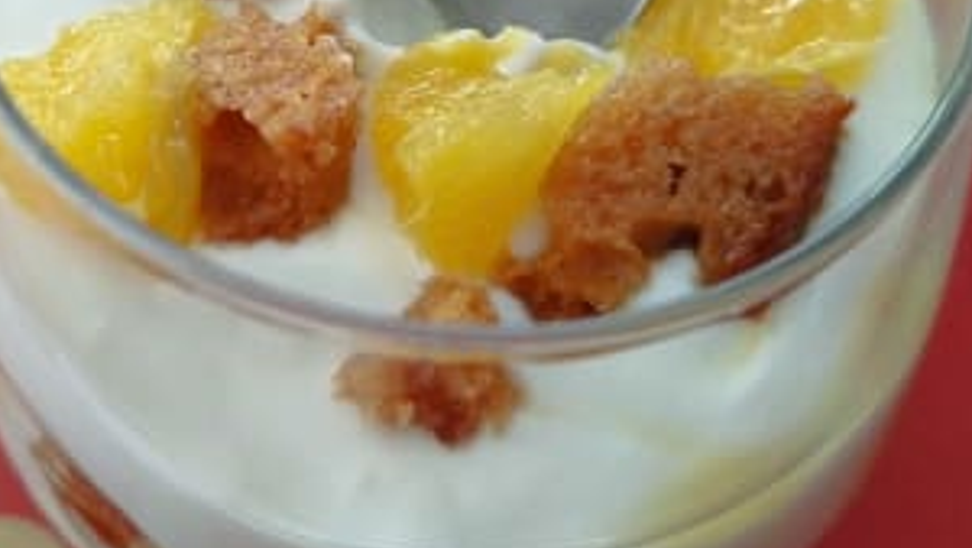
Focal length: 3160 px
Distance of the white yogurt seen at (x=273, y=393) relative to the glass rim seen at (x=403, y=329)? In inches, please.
About 0.7 inches.
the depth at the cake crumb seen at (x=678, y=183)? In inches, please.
About 10.1 inches.
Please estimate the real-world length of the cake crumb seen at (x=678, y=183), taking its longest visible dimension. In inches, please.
About 1.2 inches.
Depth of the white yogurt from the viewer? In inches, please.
About 9.7 inches.
